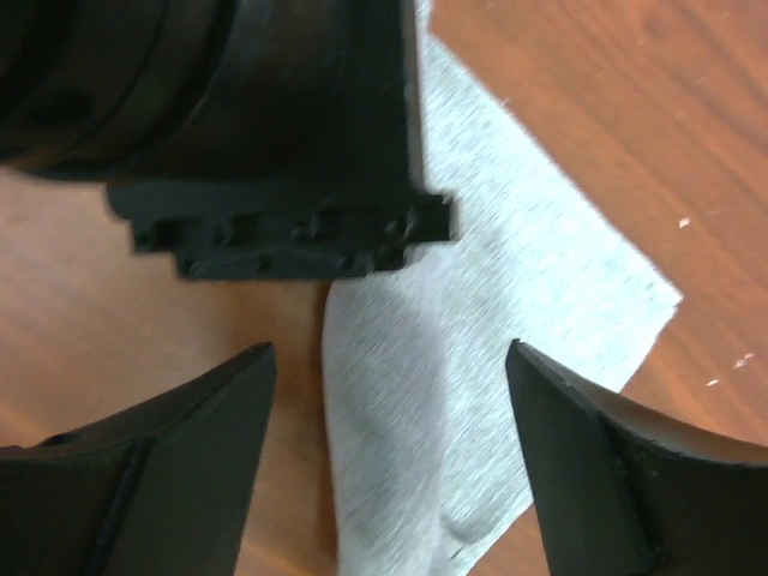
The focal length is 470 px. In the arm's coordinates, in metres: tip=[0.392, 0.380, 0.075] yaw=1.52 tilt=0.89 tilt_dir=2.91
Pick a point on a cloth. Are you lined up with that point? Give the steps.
Cloth: pixel (430, 485)
Where the gripper would land if lowered vertically: (365, 338)
Gap right in the picture ≈ 0.030 m
Gap up in the picture ≈ -0.068 m
Picture right, in the arm's axes = (cos(yaw), sin(yaw)) = (cos(1.52), sin(1.52)) = (0.051, 0.999)
Picture up, in the arm's axes = (-sin(yaw), cos(yaw)) = (-0.999, 0.051)
Move = gap right * picture right + gap up * picture up = 0.030 * (0.051, 0.999) + (-0.068) * (-0.999, 0.051) = (0.069, 0.027) m
New position = tip + move = (0.392, 0.380) + (0.069, 0.027) = (0.461, 0.407) m
Length of the move = sqrt(0.069^2 + 0.027^2) = 0.074 m
Lined up (within 0.02 m)? 0.074 >= 0.02, so no
